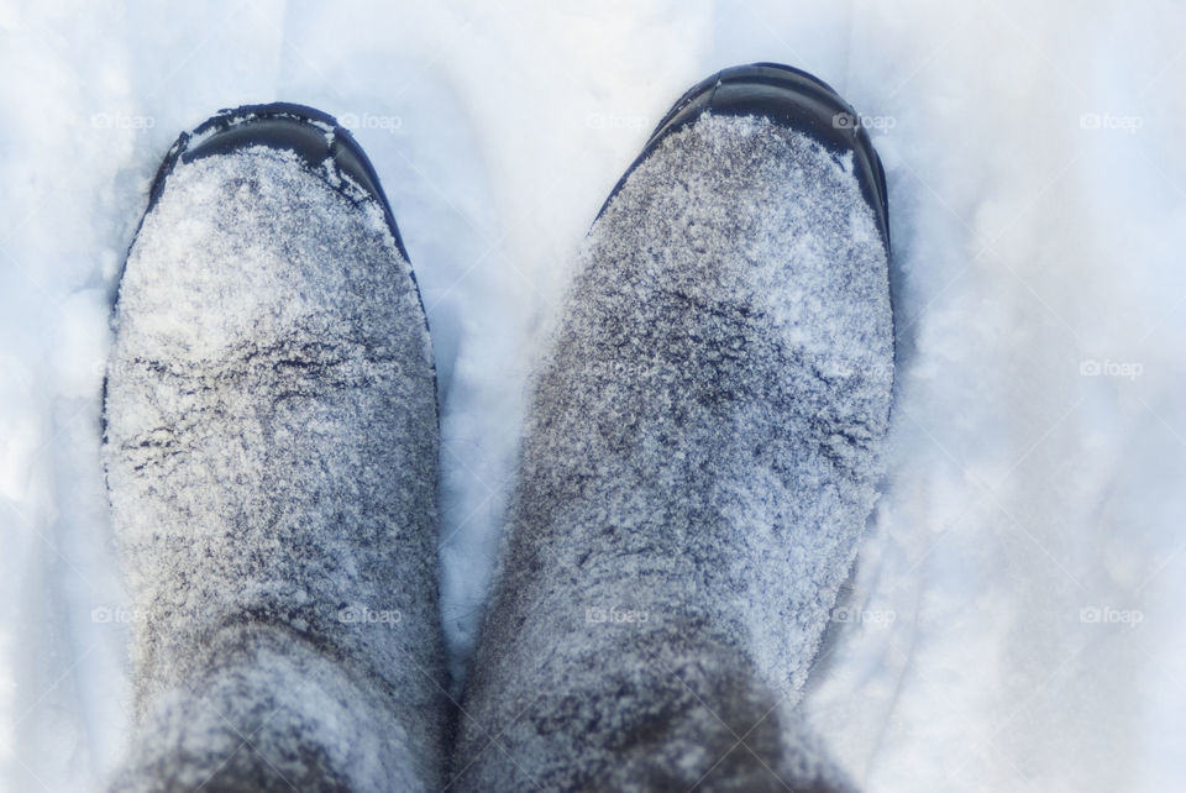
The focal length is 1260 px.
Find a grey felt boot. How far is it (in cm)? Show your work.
Pixel: (694, 461)
Opposite edges: (605, 787), (798, 75)
Span in the image = sqrt((798 - 605)^2 + (787 - 75)^2) = 738 px
True span: about 23.2 cm
Depth = focal length * true span / span in the image = 1260 * 23.2 / 738 = 39.6 cm
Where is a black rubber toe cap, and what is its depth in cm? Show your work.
Pixel: (786, 110)
Opposite edges: (687, 93), (880, 159)
Span in the image = sqrt((880 - 687)^2 + (159 - 93)^2) = 204 px
True span: about 7.2 cm
Depth = focal length * true span / span in the image = 1260 * 7.2 / 204 = 44.5 cm
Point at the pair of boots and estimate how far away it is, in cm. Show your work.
Pixel: (604, 497)
Opposite edges: (129, 565), (888, 361)
Span in the image = sqrt((888 - 129)^2 + (565 - 361)^2) = 786 px
True span: about 24.9 cm
Depth = focal length * true span / span in the image = 1260 * 24.9 / 786 = 39.9 cm
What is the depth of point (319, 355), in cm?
41.3
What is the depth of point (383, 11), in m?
0.467
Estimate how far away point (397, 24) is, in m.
0.468
